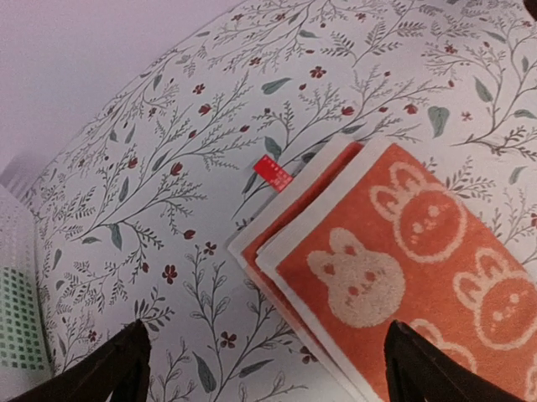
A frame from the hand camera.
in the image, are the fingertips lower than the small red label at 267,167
yes

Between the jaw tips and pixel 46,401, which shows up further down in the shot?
pixel 46,401

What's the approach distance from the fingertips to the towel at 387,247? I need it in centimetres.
7.5

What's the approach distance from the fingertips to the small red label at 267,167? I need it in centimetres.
14.1

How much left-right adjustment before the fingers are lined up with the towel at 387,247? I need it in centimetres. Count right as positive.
7.5

